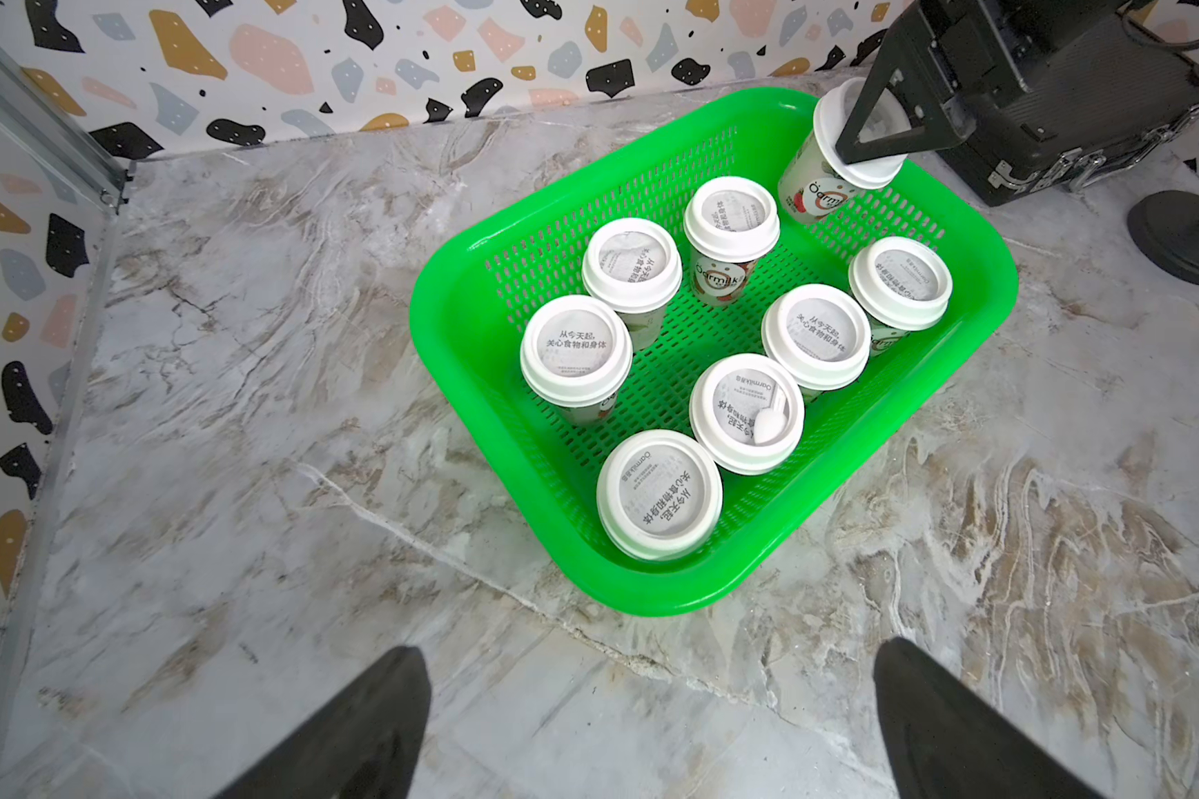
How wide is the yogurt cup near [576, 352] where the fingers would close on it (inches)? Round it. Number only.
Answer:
3
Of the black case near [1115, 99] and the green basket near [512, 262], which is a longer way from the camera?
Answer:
black case
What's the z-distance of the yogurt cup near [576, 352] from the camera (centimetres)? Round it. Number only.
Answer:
30
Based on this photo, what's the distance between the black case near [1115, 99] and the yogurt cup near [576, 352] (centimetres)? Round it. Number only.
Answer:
61
